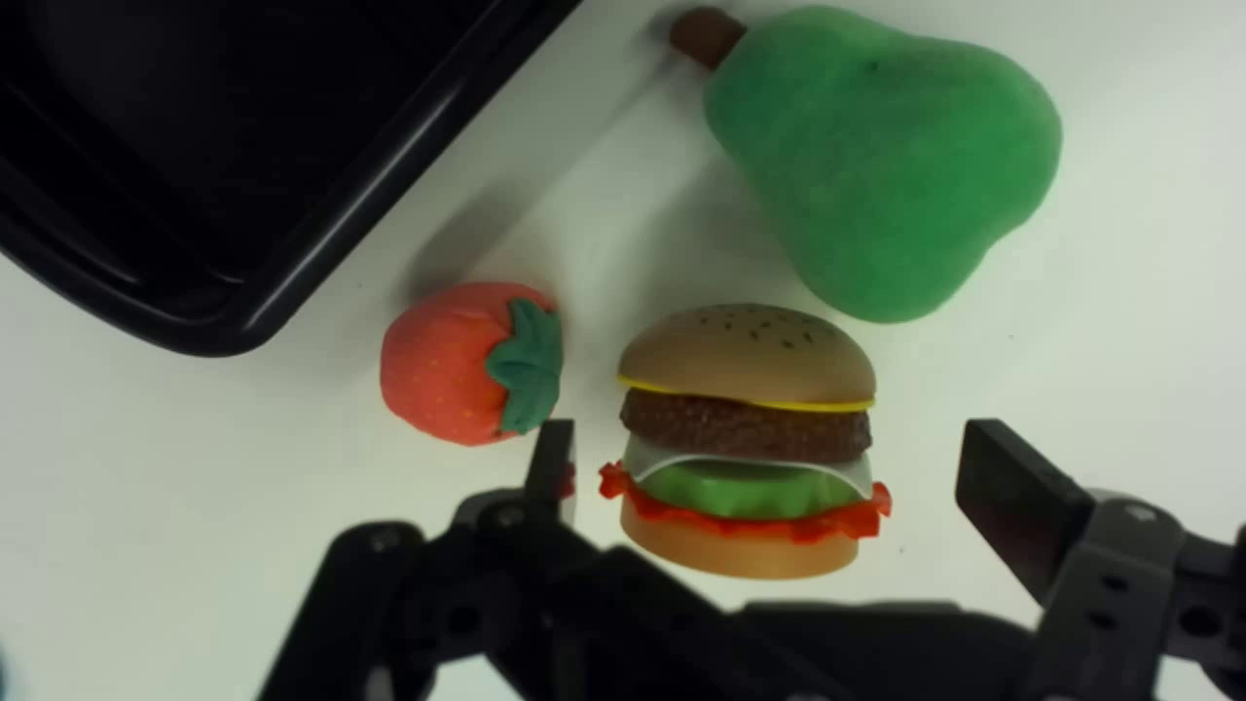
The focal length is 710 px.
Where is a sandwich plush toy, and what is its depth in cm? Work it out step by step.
Pixel: (748, 429)
Endpoints: (746, 304), (746, 576)
Span in the image = 576 - 304 = 272 px
True span: about 6.4 cm
Distance = focal length * true span / span in the image = 710 * 6.4 / 272 = 16.7 cm
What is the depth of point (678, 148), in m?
0.205
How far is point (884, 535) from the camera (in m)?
0.250
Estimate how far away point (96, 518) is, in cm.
28.1
